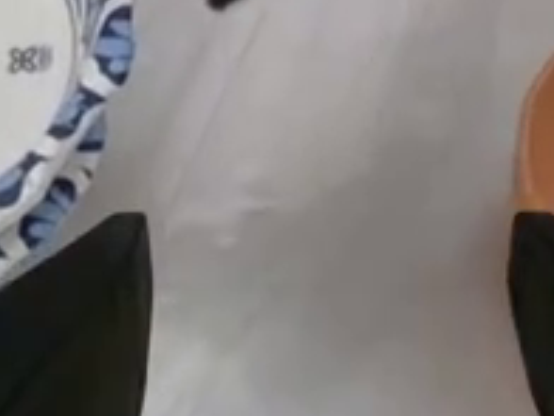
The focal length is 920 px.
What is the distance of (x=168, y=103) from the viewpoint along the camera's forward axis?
40.0 centimetres

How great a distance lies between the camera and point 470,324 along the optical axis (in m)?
0.357

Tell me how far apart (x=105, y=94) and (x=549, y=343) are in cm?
23.7

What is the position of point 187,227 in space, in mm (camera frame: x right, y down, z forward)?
(-36, 7, 367)

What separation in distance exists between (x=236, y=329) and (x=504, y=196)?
0.130 m

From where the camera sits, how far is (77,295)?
3.26 inches

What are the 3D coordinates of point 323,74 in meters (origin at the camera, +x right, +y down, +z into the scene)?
(0.021, -0.062, 0.419)

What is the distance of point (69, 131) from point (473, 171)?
179 mm

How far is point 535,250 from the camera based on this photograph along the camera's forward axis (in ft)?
0.330

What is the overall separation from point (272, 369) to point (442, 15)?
0.207m

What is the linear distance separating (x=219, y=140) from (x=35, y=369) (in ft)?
1.068

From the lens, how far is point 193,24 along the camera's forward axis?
42.8 centimetres

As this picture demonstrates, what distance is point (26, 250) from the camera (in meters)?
0.313

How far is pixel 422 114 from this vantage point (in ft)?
1.352

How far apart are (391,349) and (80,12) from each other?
17.2cm

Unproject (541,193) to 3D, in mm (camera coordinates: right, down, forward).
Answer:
(101, -6, 358)

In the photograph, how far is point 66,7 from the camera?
354mm

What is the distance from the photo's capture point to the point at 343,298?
357 millimetres
